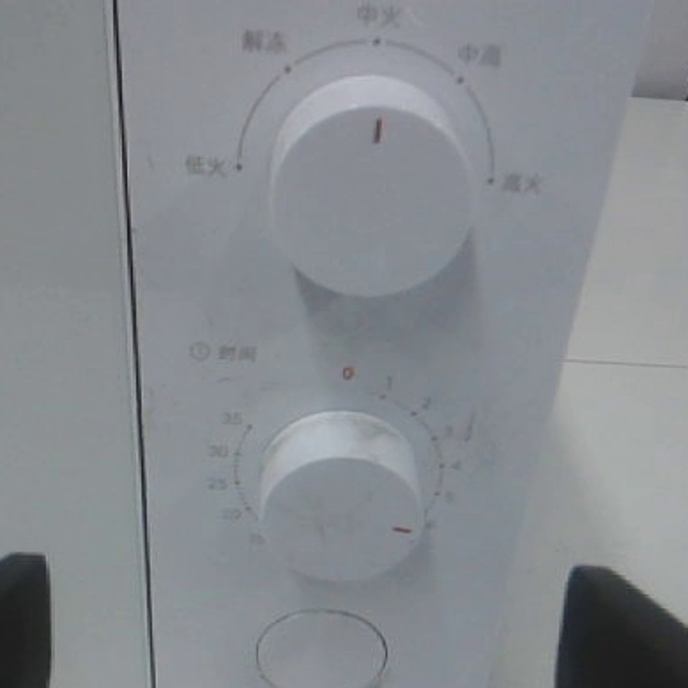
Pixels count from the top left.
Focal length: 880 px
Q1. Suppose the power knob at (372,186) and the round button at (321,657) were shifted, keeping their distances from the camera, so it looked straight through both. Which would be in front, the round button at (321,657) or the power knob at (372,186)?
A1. the power knob

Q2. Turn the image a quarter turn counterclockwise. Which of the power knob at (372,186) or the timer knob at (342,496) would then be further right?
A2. the timer knob

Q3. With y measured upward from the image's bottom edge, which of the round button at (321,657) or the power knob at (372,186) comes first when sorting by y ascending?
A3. the round button

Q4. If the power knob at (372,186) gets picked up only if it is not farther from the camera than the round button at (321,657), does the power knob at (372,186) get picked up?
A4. yes

